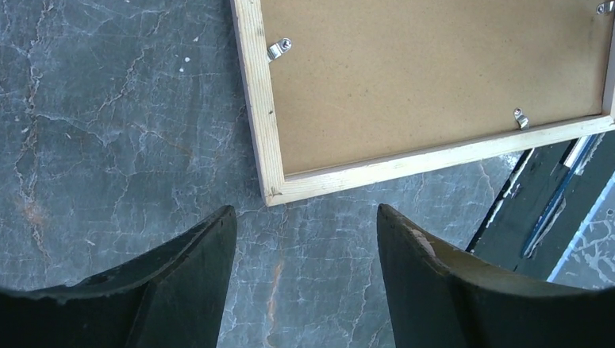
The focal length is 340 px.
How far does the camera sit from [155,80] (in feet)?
0.699

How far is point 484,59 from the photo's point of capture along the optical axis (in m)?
0.267

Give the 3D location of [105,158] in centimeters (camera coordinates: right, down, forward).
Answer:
(-12.8, -1.0, 21.7)

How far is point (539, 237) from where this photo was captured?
0.346 metres

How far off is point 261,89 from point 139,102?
0.252 feet

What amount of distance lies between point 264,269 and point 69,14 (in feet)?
0.685

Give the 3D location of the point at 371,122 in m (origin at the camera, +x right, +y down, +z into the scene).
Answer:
(0.047, -0.038, 0.253)

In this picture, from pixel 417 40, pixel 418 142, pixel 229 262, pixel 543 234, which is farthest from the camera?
pixel 543 234

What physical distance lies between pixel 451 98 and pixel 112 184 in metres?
0.253

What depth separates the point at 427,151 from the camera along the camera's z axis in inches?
10.53

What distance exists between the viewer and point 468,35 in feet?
0.850

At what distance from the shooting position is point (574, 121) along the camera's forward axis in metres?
0.304

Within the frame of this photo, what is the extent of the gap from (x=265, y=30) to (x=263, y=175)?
9.2 centimetres

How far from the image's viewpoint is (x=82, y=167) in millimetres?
214

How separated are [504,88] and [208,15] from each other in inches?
9.27

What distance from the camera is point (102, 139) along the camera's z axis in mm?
213

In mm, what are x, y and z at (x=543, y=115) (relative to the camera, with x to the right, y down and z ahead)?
(208, -51, 298)

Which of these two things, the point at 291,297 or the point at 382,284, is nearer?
the point at 291,297

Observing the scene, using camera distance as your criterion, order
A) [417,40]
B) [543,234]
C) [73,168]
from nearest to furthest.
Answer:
1. [73,168]
2. [417,40]
3. [543,234]

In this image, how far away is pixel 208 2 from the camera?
0.210 m

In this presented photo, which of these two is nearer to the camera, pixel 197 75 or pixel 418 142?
pixel 197 75

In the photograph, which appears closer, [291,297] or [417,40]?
[417,40]

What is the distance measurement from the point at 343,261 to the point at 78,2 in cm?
25.3
